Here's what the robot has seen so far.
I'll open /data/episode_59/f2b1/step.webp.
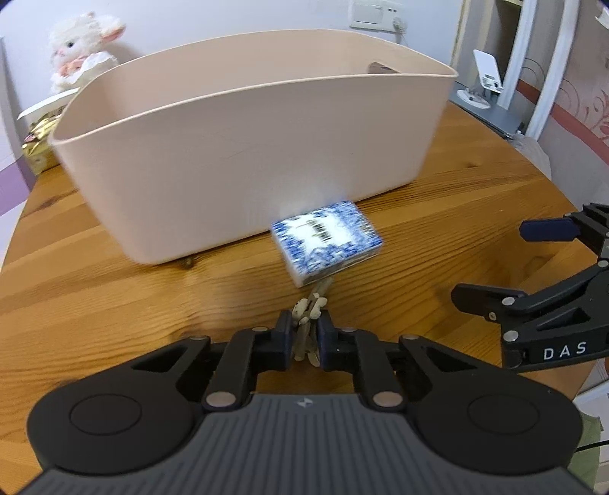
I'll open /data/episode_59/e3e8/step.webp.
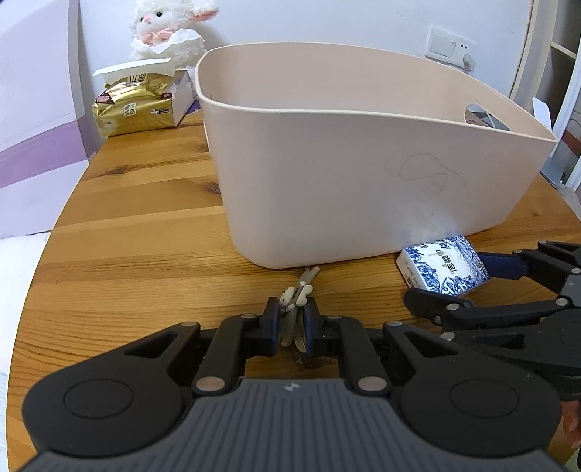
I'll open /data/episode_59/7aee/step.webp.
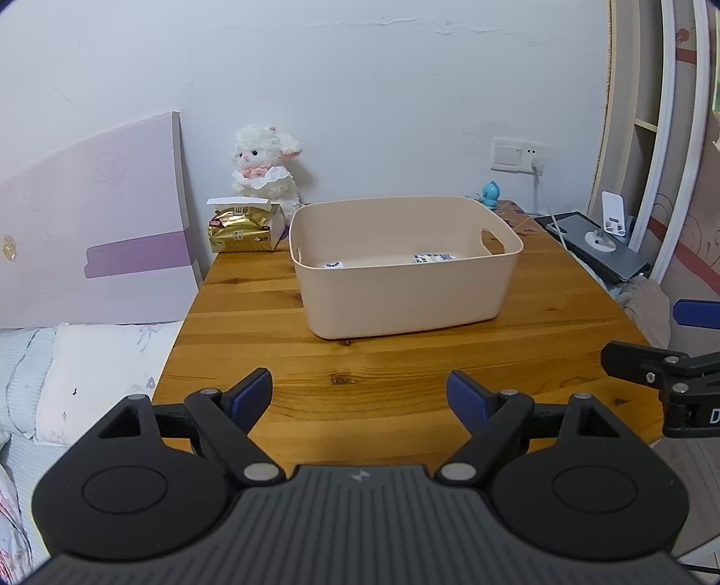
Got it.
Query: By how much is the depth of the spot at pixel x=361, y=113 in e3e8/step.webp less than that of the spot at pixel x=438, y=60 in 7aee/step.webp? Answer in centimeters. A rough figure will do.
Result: 53 cm
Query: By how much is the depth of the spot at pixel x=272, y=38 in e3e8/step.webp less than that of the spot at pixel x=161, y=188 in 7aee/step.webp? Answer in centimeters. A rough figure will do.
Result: 20 cm
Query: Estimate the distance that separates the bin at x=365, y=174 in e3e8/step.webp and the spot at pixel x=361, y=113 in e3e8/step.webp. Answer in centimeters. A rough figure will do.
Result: around 3 cm
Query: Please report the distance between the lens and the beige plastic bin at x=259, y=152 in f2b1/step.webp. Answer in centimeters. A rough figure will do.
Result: around 14 cm
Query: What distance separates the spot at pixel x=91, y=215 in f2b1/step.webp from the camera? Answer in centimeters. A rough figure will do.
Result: around 22 cm
